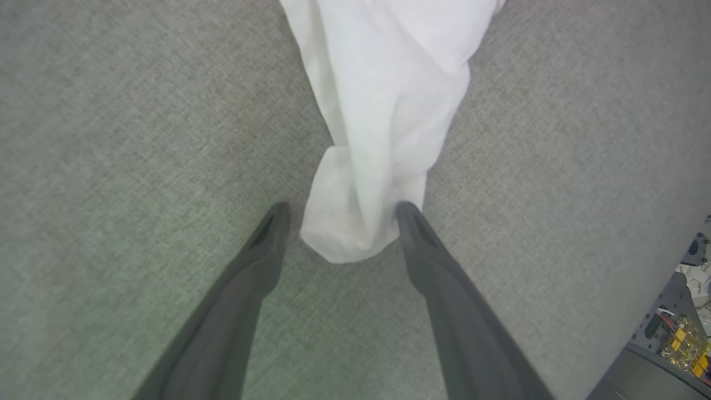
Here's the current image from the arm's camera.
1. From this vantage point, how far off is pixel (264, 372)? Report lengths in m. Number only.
0.099
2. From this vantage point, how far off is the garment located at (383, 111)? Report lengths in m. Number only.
0.085
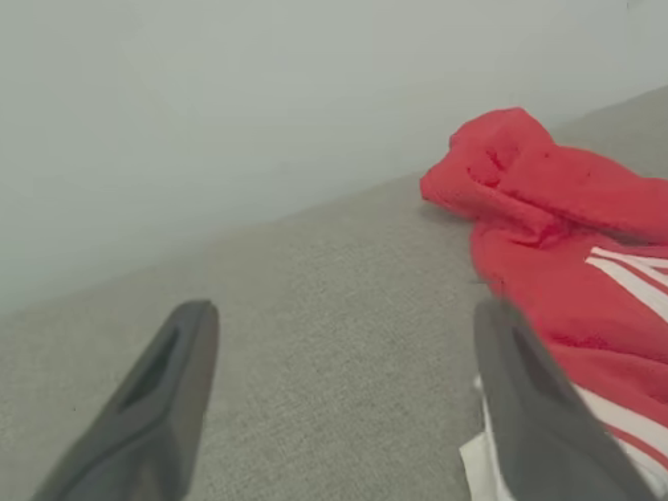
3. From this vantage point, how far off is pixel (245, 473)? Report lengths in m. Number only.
0.279
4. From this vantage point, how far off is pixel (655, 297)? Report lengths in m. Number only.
0.271
